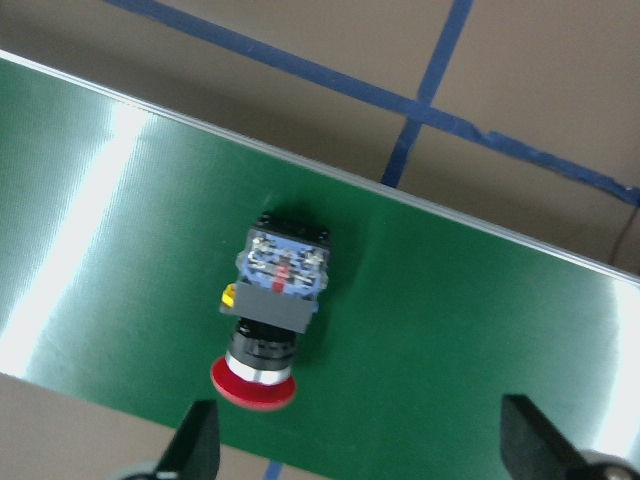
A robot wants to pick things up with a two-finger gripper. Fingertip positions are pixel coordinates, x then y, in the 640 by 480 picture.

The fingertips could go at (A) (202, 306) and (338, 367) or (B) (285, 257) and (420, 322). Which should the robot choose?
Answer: A

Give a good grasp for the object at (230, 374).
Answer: [[192, 356], [360, 266]]

